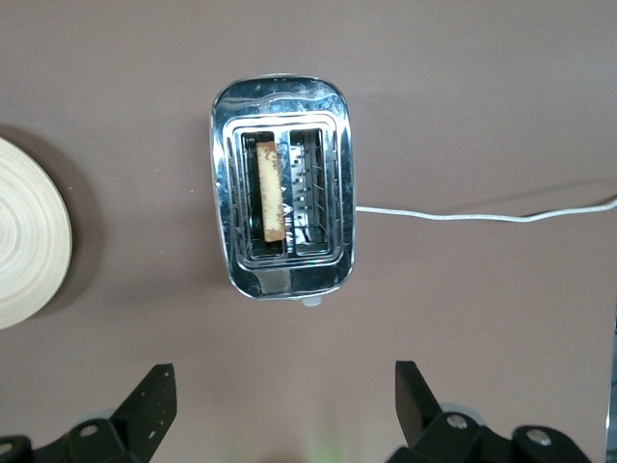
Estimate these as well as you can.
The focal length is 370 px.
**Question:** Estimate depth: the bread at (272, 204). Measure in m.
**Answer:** 0.413 metres.

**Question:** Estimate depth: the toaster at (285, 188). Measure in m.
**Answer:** 0.413 metres.

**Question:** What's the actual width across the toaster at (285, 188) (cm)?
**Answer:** 15.3 centimetres.

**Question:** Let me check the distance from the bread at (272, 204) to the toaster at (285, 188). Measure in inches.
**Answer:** 0.9 inches.

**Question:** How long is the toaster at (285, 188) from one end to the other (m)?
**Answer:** 0.243 metres.

